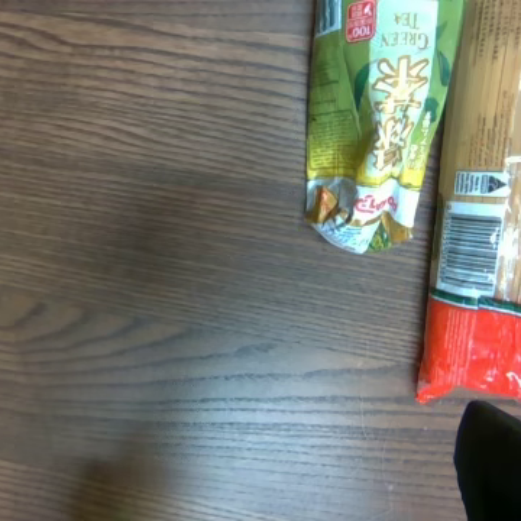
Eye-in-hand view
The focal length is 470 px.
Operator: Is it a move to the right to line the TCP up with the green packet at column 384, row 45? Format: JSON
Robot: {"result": true}
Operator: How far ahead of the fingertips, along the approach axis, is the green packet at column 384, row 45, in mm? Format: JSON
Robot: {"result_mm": 135}
